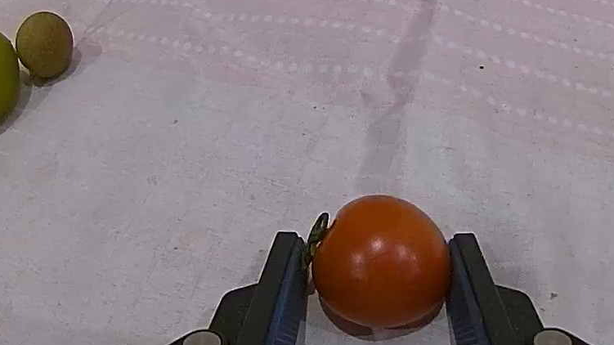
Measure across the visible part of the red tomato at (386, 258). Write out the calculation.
True span ≈ 3.0 cm
Edges: (357, 324), (412, 203)
Apparent span = sqrt((412 - 357)^2 + (324 - 203)^2) = 133 px
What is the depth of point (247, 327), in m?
0.079
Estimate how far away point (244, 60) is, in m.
0.172
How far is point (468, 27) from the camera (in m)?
0.184
